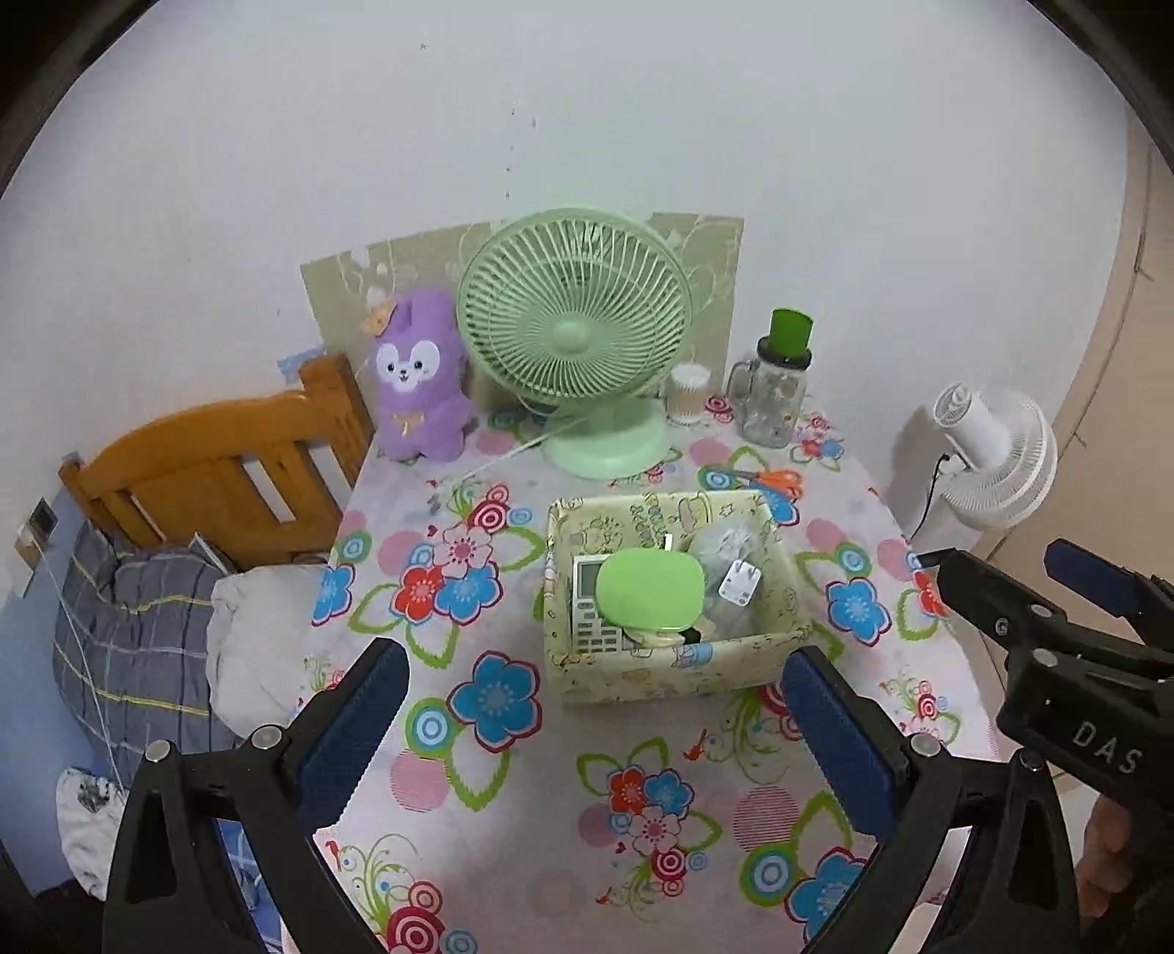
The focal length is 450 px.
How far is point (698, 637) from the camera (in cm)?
36.1
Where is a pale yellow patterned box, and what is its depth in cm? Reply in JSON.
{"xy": [682, 672], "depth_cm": 31.0}
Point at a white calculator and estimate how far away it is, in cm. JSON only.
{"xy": [591, 609], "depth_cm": 39.8}
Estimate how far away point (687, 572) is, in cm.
38.0
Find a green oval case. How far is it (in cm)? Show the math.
Position in the image: (650, 591)
Opposite edges: (594, 592), (704, 592)
Span in the image = 704 - 594 = 110 px
True span ≈ 9.3 cm
Depth = focal length · true span / span in the image = 450 · 9.3 / 110 = 38.0 cm
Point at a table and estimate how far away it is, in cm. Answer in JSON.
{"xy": [513, 843], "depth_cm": 28.4}
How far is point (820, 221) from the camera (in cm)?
47.9
